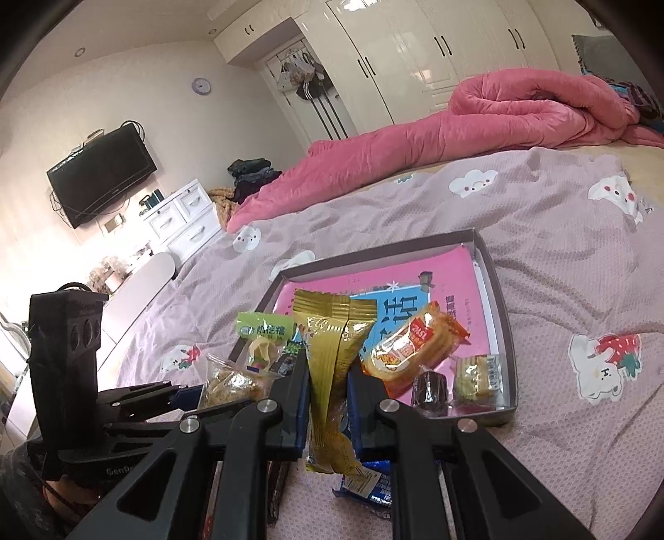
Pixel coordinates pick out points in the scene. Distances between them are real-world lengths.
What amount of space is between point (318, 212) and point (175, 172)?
178.6 cm

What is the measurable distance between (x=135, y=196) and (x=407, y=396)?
1995 mm

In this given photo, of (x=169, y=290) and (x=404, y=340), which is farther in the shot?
(x=169, y=290)

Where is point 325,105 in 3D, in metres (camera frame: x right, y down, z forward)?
(-0.041, -2.350, 2.623)

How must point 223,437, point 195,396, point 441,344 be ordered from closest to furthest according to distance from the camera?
1. point 223,437
2. point 195,396
3. point 441,344

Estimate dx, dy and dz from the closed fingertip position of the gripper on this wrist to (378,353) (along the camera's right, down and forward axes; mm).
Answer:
(41, 17, 82)

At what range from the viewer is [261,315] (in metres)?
0.33

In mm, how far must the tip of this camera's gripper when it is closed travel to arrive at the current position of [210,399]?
100

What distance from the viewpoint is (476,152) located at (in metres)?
0.53

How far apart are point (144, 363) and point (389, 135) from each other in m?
0.86

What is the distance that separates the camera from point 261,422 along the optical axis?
7.0 cm

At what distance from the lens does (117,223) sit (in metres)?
1.23

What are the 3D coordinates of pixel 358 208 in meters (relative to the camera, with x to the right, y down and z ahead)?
(0.061, -0.170, 0.506)

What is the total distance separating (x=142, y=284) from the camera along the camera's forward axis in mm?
1131

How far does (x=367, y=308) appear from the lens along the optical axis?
11.3 centimetres

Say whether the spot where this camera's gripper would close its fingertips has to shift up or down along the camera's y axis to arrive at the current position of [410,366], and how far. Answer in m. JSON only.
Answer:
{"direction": "down", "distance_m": 0.025}

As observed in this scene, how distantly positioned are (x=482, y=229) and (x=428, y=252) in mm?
86

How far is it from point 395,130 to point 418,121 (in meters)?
0.09

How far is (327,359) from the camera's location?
4.01 inches

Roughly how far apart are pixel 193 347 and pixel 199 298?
0.15 m

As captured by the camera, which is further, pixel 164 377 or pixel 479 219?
pixel 164 377

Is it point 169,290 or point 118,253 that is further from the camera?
point 118,253

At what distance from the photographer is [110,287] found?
109.4cm

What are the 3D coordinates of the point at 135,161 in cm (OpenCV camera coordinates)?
(-136.4, -91.0, 123.1)

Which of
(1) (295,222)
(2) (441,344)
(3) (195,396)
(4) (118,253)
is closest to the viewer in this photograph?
(3) (195,396)

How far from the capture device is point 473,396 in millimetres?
146

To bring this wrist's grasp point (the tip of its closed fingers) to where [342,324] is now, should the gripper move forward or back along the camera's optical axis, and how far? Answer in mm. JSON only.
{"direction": "back", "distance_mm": 21}
